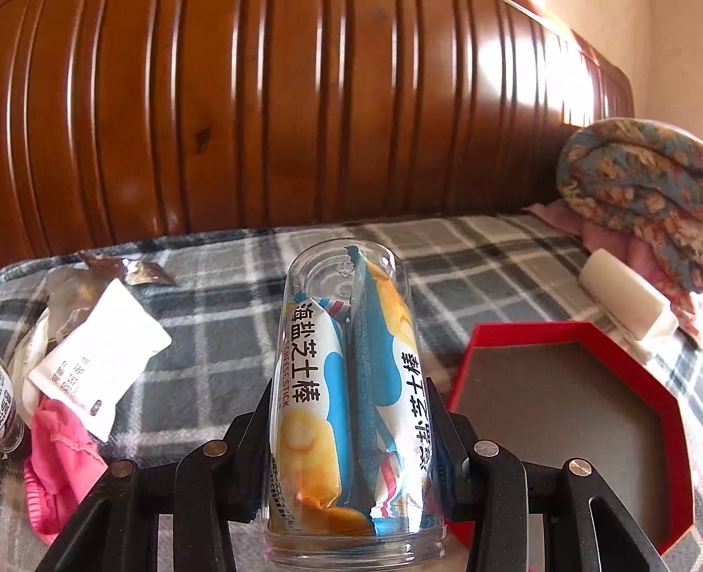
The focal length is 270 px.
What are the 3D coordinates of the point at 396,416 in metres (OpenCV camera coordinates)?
(0.012, 0.036, 0.073)

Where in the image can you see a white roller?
(625, 290)

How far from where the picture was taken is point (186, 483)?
4.9 centimetres

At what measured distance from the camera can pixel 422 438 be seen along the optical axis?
0.235 ft

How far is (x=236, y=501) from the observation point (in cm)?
5.2

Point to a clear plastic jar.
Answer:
[347,388]

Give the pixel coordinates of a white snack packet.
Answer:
(96, 352)

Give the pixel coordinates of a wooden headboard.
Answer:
(262, 109)

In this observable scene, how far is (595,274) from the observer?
289 millimetres

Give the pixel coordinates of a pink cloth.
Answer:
(58, 452)

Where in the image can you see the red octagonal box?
(527, 330)

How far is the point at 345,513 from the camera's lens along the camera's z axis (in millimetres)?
54

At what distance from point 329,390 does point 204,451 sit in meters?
0.043

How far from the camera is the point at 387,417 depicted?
0.073 metres

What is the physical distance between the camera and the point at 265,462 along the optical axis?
6.8 cm

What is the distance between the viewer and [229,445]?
0.225 ft

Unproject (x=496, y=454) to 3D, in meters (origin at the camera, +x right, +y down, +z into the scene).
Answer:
(0.041, 0.048, 0.063)
